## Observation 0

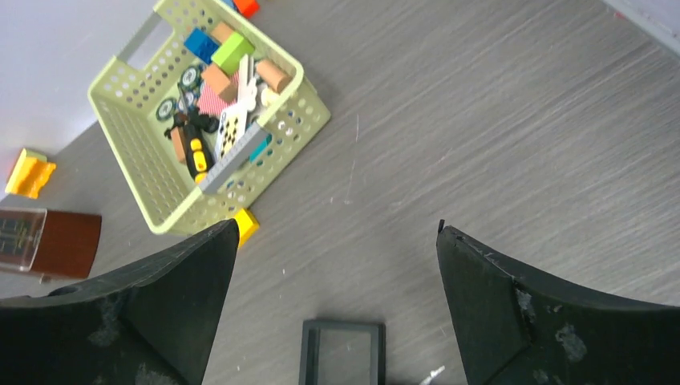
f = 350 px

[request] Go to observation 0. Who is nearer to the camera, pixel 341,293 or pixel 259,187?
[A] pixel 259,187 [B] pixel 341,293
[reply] B
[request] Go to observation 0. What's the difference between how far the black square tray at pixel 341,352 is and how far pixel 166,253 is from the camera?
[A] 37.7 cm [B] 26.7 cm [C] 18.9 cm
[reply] C
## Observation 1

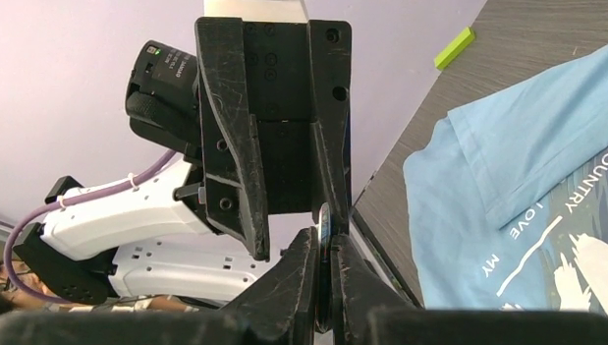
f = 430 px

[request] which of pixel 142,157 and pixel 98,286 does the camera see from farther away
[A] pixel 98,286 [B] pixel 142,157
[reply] B
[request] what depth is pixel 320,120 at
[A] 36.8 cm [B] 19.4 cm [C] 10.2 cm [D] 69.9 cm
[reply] B
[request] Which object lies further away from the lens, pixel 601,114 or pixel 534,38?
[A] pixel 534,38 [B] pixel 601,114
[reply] A
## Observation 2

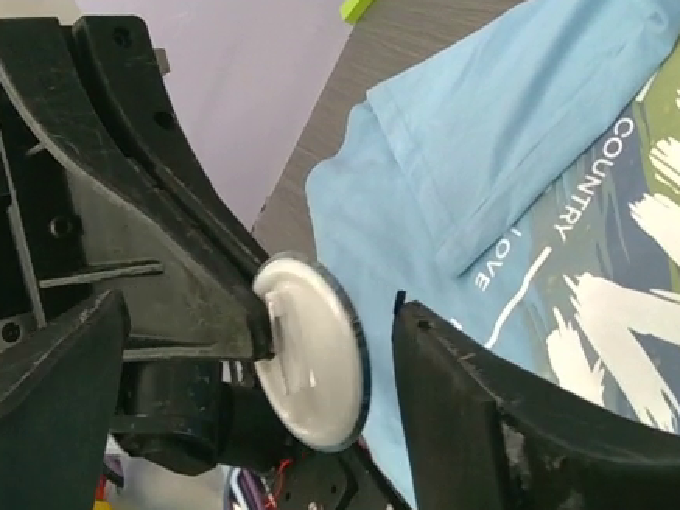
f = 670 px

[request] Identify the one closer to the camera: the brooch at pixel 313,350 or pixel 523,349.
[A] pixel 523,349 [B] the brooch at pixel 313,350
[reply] B
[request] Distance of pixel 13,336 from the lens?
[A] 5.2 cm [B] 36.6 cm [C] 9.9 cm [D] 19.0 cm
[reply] D
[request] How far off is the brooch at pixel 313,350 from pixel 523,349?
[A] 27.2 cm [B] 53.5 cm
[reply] A
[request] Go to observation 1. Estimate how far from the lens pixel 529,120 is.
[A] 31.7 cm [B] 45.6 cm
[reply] B
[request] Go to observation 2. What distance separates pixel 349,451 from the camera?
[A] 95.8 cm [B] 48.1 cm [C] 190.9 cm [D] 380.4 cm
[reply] B
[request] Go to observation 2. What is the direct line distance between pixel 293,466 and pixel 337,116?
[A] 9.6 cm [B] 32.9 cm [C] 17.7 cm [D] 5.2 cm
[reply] B
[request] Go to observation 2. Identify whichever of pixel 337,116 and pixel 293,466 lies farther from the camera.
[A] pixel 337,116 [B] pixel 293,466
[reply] A
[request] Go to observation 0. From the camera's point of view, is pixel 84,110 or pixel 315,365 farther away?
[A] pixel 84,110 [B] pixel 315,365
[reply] A
